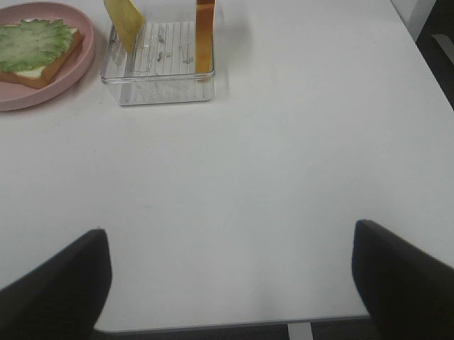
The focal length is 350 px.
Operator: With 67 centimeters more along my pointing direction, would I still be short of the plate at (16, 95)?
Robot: no
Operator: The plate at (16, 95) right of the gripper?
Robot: no
